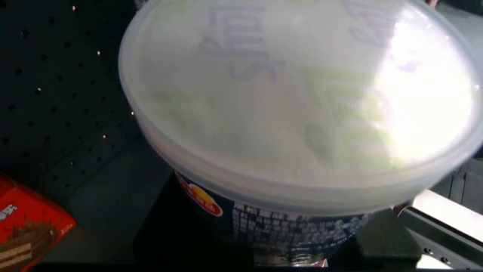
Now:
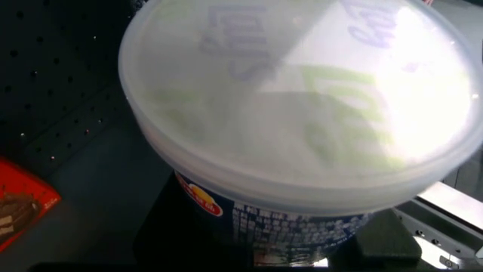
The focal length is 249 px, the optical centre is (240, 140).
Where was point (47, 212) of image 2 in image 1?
[63, 238]
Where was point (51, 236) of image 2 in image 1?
[67, 262]
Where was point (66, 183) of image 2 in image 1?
[80, 209]
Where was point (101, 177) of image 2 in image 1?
[114, 201]
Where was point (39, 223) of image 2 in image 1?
[55, 248]
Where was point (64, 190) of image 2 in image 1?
[79, 215]
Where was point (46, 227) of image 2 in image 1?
[62, 252]
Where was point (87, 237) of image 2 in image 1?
[102, 262]
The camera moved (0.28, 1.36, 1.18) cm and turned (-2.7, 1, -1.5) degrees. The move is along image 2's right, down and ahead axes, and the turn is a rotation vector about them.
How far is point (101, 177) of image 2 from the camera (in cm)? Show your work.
Match in image 1: (114, 201)
Lens distortion: small
Without the rotation = (114, 201) rotated by (2.7, -1, 1.5) degrees = (108, 186)
Disparity in y = 186 - 177 = 9 px, too small to triangulate
Estimated depth ≈ 30.0 cm
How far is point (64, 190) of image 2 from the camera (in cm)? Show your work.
Match in image 1: (79, 215)
Lens distortion: small
Without the rotation = (79, 215) rotated by (2.7, -1, 1.5) degrees = (73, 199)
Disparity in x = 73 - 64 = 9 px, too small to triangulate
Estimated depth ≈ 28.8 cm
